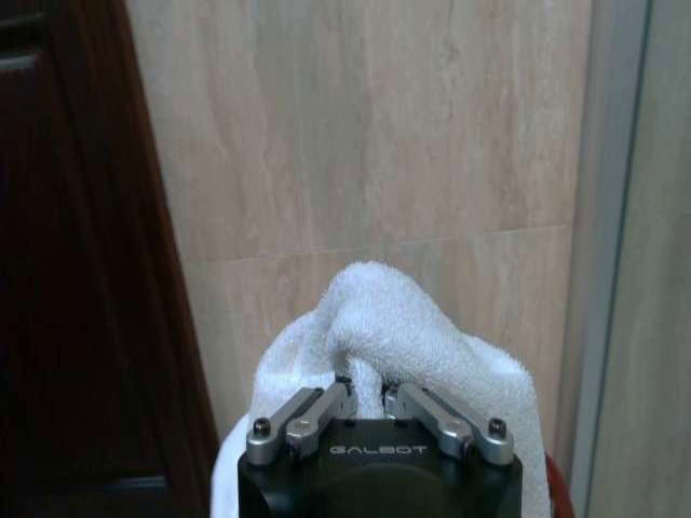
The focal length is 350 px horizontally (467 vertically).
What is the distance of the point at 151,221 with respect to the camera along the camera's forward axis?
1.744ft

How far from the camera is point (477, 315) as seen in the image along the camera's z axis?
53.7cm

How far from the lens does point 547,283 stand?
0.513m

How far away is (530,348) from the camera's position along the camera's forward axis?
53.5 centimetres

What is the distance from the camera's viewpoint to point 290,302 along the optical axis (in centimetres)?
56.3

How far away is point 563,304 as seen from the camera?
51.7 cm

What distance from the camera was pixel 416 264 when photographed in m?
0.527
